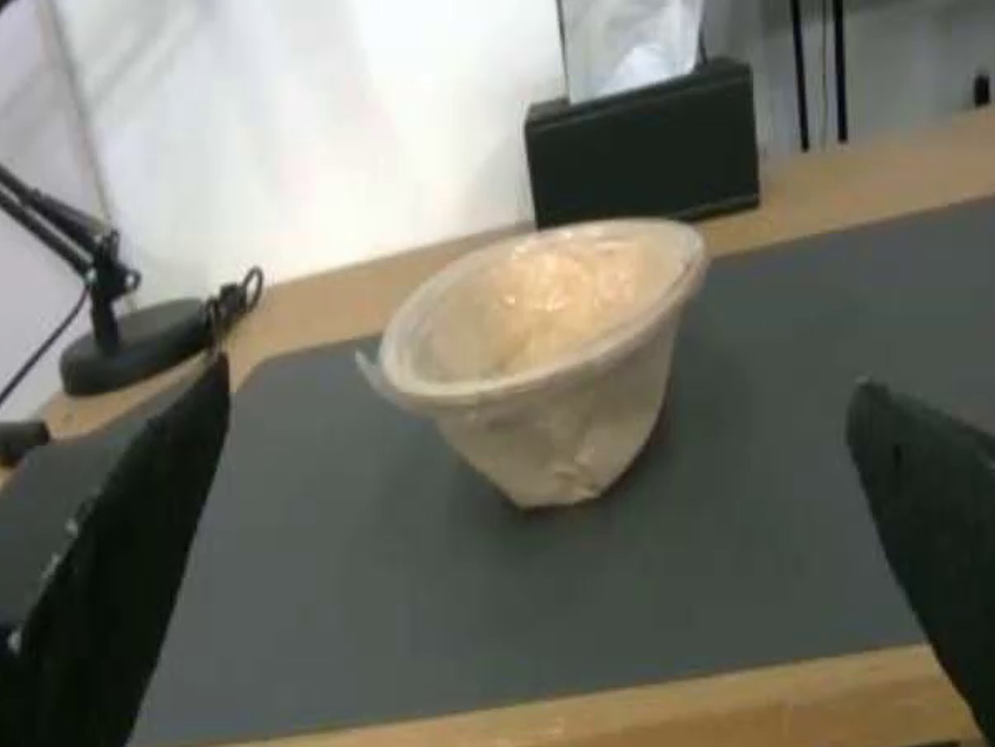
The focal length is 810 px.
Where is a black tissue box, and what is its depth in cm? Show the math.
Position in the image: (671, 146)
Endpoints: (529, 163), (756, 132)
Span in the image = sqrt((756 - 529)^2 + (163 - 132)^2) = 229 px
Actual span ≈ 19.3 cm
Distance = focal length * actual span / span in the image = 810 * 19.3 / 229 = 68.3 cm
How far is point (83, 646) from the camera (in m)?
0.086
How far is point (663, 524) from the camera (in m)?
0.350
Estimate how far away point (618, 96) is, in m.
0.701
